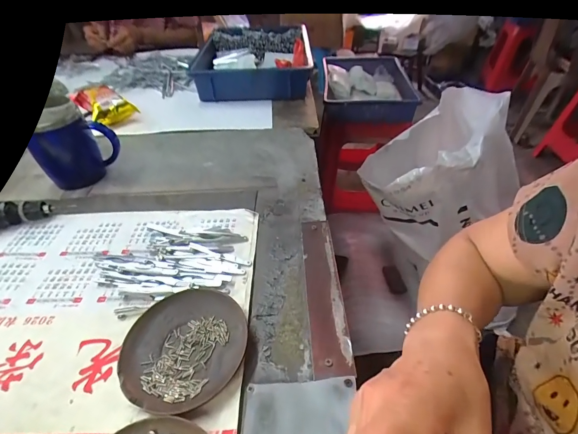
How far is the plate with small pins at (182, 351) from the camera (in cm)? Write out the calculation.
Edge pixels: (120, 352), (245, 351)
Real span ~ 12.1 cm
Span in pixels = sqrt((245 - 120)**2 + (352 - 351)**2) = 125 px
Focal length ~ 320 px
Depth = focal length * real span / span in pixels = 320 * 12.1 / 125 = 31.0 cm
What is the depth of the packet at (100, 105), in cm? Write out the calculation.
Edge pixels: (70, 96), (139, 112)
Real span ~ 15.8 cm
Span in pixels = sqrt((139 - 70)**2 + (112 - 96)**2) = 71 px
Depth = focal length * real span / span in pixels = 320 * 15.8 / 71 = 71.2 cm
